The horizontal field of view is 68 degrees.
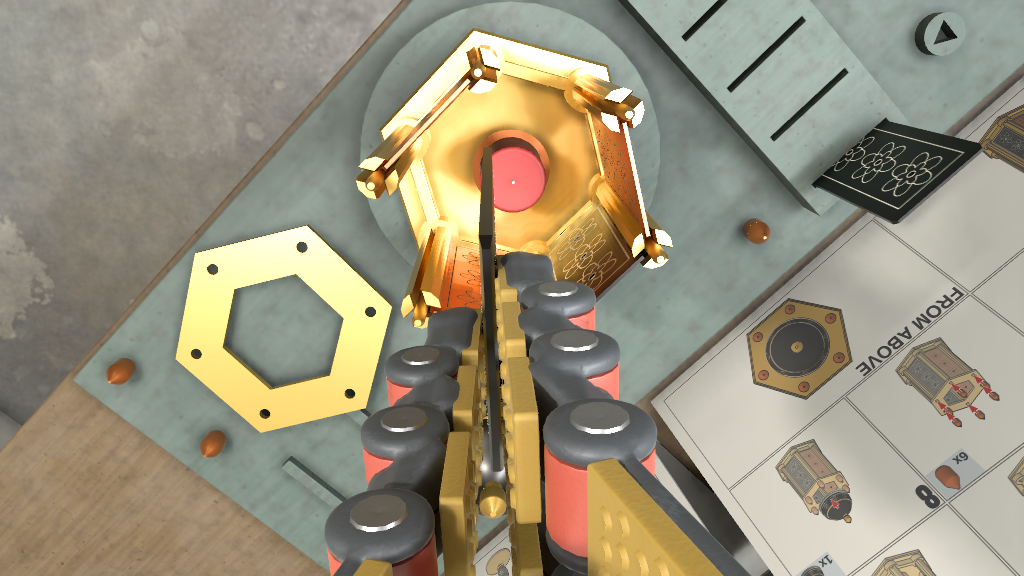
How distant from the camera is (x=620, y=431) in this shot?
97 millimetres

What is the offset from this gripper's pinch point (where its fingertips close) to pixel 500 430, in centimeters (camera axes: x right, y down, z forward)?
(0.2, 1.5, 1.0)

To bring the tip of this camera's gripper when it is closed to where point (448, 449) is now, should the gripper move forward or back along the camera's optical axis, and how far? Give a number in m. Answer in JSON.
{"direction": "back", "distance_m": 0.047}

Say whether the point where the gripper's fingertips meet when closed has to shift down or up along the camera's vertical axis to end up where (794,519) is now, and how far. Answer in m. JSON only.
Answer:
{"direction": "down", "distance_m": 0.131}

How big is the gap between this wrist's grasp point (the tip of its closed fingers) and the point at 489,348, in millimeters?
5

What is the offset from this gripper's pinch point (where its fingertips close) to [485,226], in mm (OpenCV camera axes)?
(-2, -32, 3)

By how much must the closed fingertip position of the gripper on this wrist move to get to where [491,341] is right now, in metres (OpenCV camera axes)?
(0.000, -0.007, 0.000)

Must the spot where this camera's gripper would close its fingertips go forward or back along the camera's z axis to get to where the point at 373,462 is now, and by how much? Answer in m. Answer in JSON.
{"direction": "back", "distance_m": 0.043}

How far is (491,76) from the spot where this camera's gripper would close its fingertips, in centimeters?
21.9

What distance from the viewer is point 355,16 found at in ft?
4.177

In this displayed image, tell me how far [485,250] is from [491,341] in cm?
2.1

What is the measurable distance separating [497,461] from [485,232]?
5.4 cm

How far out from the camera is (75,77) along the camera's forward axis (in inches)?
50.87

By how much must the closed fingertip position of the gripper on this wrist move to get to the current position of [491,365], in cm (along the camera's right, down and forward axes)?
(0.0, -0.1, 0.2)

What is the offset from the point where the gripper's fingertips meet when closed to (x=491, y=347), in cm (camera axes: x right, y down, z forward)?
(0.0, -0.6, 0.0)

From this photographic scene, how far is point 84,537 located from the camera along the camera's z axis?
24.65 inches

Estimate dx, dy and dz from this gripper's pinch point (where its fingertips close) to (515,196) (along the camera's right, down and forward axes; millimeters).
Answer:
(6, -71, 267)

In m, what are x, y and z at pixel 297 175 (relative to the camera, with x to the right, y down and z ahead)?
(-0.148, -0.078, 0.525)

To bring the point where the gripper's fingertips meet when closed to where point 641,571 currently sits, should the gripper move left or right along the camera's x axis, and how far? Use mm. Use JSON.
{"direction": "right", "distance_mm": 18}

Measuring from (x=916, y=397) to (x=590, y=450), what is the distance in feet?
1.503
